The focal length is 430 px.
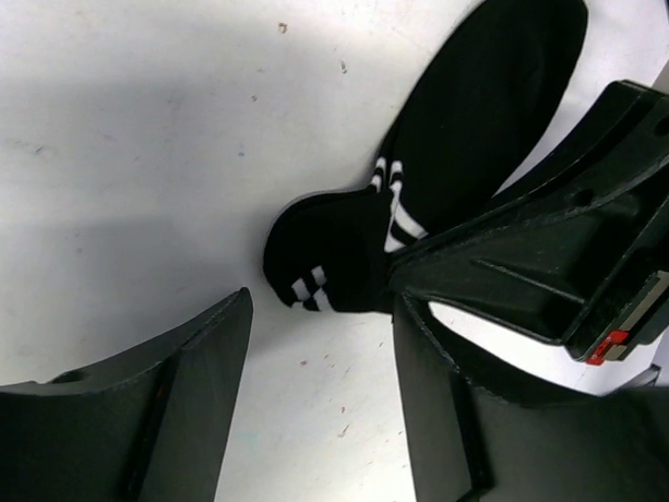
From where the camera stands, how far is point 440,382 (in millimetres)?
81

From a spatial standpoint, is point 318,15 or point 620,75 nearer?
point 318,15

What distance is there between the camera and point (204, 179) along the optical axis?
0.429ft

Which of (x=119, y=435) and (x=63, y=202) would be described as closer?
(x=119, y=435)

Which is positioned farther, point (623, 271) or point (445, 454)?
point (623, 271)

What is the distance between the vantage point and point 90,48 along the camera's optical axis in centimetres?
10.3

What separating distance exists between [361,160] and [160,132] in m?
0.074

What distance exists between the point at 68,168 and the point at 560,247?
0.555ft

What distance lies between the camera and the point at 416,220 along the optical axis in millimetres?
187

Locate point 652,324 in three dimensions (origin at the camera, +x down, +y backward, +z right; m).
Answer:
(0.029, -0.164, 0.123)

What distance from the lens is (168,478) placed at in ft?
0.270

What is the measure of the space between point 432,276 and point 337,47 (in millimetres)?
94

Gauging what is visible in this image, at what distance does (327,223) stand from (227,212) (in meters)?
0.037

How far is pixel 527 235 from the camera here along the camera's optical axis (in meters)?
0.164

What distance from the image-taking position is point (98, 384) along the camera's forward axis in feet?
0.226

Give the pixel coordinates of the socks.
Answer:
(333, 253)

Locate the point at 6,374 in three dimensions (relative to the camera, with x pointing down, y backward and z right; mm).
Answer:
(34, -116, -90)

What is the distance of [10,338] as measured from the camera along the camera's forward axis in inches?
4.46
